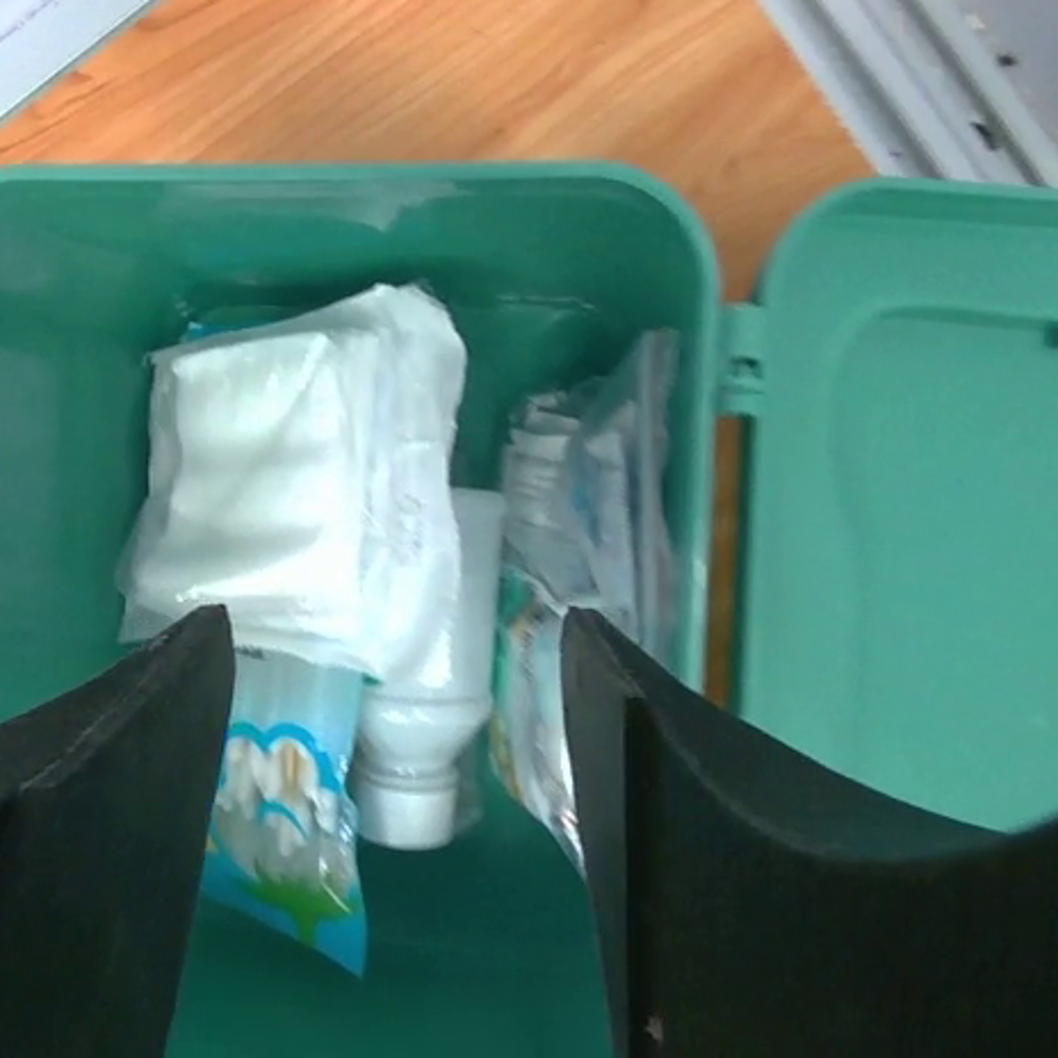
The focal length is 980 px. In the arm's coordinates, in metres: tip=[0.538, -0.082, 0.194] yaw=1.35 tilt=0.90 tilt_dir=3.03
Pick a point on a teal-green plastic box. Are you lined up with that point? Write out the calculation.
Teal-green plastic box: pixel (46, 283)
Spot straight below the gripper: (474, 591)
Offset right in the image ≈ -0.095 m
Offset up in the image ≈ 0.074 m
Image right, in the arm's axes = (cos(yaw), sin(yaw)) = (cos(1.35), sin(1.35)) = (0.219, 0.976)
Image up, in the arm's axes = (-sin(yaw), cos(yaw)) = (-0.976, 0.219)
Move = offset right × image right + offset up × image up = -0.095 × (0.219, 0.976) + 0.074 × (-0.976, 0.219) = (-0.093, -0.077) m
Target = tip + move = (0.538, -0.082) + (-0.093, -0.077) = (0.445, -0.159) m
Distance to move = √((-0.093)² + (-0.077)²) = 0.121 m
Lined up (within 0.02 m)? 0.121 ≥ 0.02, so no
